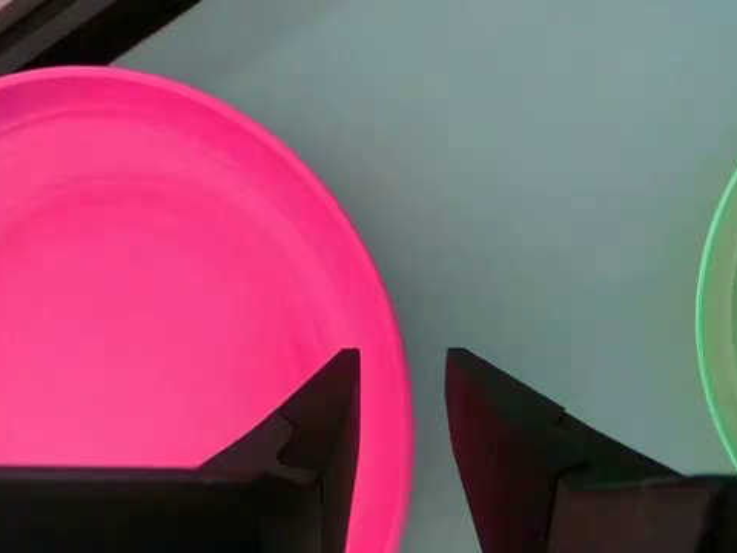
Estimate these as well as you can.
Q1. Could you estimate how far point (416, 314) is from the camera?
A1. 0.152 metres

Q2. How far would I have to move to get from point (716, 48) to point (373, 460) in a straight line?
A2. 0.151 metres

Q3. How far off is point (373, 460) from whoever took this picture?
A3. 0.141 metres

Q4. Give the 3D distance separating point (464, 214) and point (416, 314).
A4. 0.034 metres

Q5. how far between point (317, 234) and point (423, 480)
A5. 0.082 metres

Q6. How far is point (464, 214) from where the picture was taken?
A6. 0.152 metres

Q7. Is point (423, 480) in excess of 0.07 metres from the lens? Answer yes or no.
A7. yes

